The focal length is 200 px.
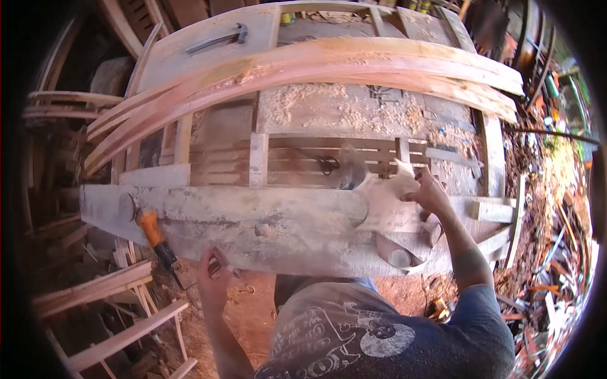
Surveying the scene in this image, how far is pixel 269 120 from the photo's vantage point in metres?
0.507

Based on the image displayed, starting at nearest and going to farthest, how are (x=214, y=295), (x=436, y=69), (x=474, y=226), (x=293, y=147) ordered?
(x=214, y=295), (x=436, y=69), (x=474, y=226), (x=293, y=147)

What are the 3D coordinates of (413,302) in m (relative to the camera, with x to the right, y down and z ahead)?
(0.879, 0.904, 1.274)

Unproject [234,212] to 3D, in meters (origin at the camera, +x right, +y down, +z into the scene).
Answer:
(-0.193, 0.044, 0.473)

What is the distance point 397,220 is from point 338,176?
388 mm

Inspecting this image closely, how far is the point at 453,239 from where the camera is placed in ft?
1.051

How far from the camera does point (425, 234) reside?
45.9 cm

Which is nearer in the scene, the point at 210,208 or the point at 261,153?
the point at 210,208

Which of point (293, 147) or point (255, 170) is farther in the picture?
point (293, 147)

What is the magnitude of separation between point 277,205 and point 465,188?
601 mm

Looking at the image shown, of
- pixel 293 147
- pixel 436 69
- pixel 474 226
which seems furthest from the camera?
pixel 293 147

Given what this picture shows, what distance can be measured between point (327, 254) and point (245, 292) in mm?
1188

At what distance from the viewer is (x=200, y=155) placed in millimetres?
865

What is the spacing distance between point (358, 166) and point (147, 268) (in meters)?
2.056

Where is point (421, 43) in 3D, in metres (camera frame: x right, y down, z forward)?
(0.311, -0.419, 0.342)

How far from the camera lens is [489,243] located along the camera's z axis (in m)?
0.419

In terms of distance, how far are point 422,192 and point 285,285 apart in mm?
633

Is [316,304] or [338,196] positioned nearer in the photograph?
[316,304]

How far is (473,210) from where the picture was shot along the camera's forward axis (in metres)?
0.447

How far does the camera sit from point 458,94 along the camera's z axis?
0.417 meters

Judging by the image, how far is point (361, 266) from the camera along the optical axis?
0.469 metres

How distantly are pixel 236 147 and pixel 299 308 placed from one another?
77.0 cm

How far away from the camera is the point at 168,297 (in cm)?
128.2
